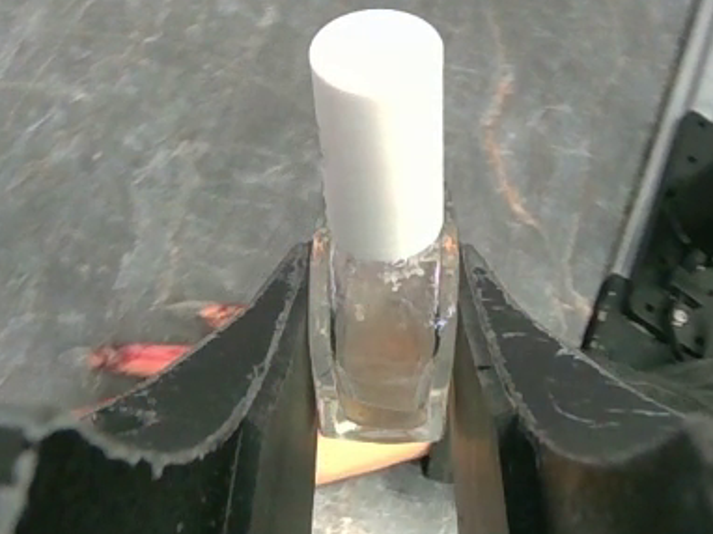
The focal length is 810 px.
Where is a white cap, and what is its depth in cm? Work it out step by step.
Position in the image: (376, 55)
Opposite edges: (320, 136), (444, 134)
Apparent size = √((444 - 320)² + (136 - 134)²) = 124 px
Physical size ≈ 1.5 cm
Distance = focal length · physical size / apparent size = 810 · 1.5 / 124 = 9.8 cm
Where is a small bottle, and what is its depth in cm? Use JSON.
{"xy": [387, 252], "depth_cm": 10.7}
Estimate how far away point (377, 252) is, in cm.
10.7
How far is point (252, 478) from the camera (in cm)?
6.1
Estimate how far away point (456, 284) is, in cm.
12.2
